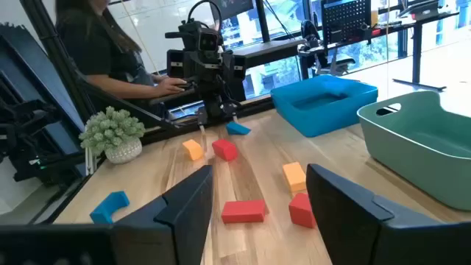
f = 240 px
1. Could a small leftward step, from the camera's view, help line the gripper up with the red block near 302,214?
no
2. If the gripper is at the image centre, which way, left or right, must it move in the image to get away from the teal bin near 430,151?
left
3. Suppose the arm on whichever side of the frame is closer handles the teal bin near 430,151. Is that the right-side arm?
yes
